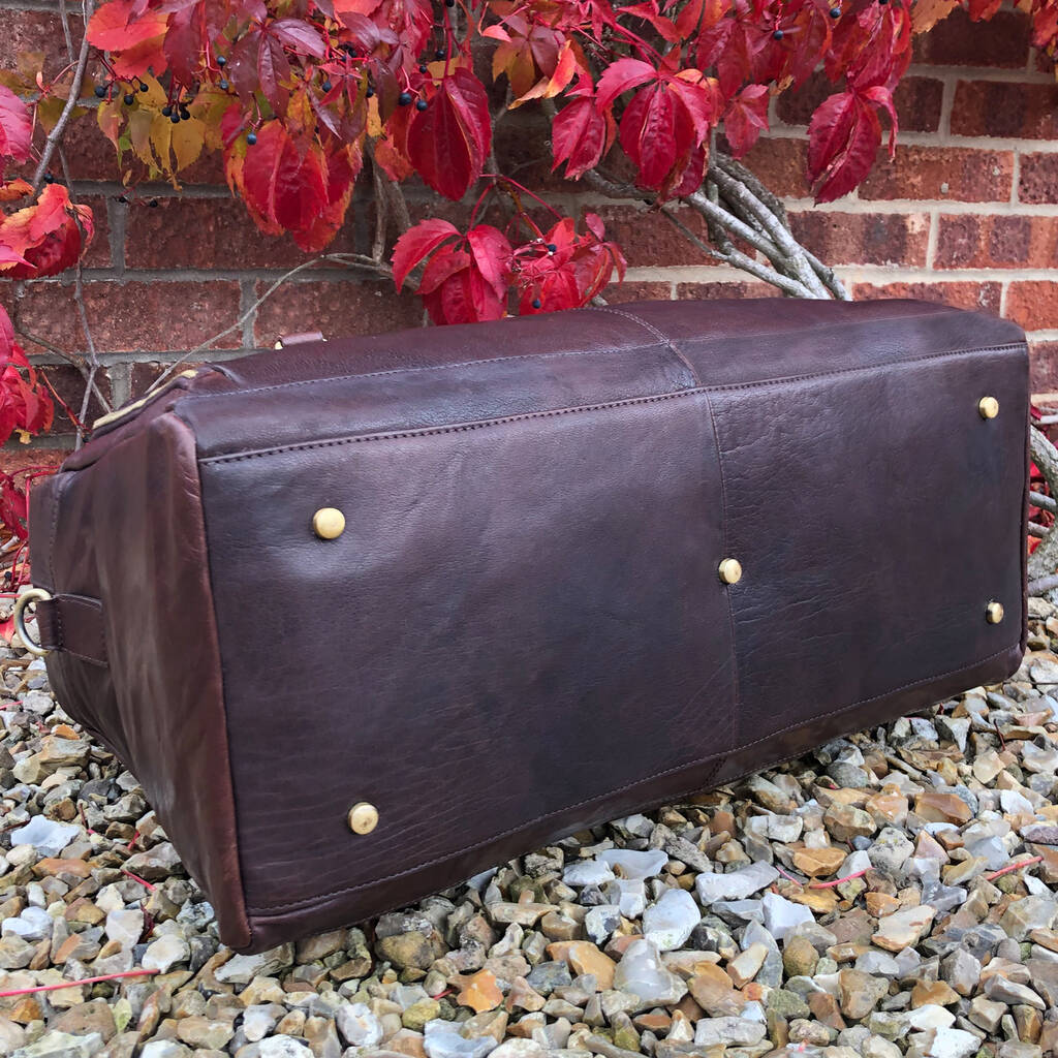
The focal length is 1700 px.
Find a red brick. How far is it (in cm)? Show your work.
Pixel: (212, 237)
Endpoints: (127, 230), (355, 246)
Size in pixels = sqrt((355 - 127)**2 + (246 - 230)**2) = 229 px
Physical size ~ 20.1 cm
Depth = focal length * physical size / size in pixels = 1700 * 20.1 / 229 = 149.2 cm
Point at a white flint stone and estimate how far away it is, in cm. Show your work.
Pixel: (735, 883)
Endpoints: (697, 892), (778, 873)
Size in pixels = sqrt((778 - 697)**2 + (892 - 873)**2) = 83 px
Physical size ~ 5.0 cm
Depth = focal length * physical size / size in pixels = 1700 * 5.0 / 83 = 102.4 cm
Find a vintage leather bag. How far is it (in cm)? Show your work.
Pixel: (527, 581)
Endpoints: (53, 685), (1023, 463)
Size in pixels = sqrt((1023 - 53)**2 + (685 - 463)**2) = 995 px
Physical size ~ 56.7 cm
Depth = focal length * physical size / size in pixels = 1700 * 56.7 / 995 = 96.9 cm
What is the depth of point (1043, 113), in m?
1.811
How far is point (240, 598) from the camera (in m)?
0.876
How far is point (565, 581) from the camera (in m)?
0.962
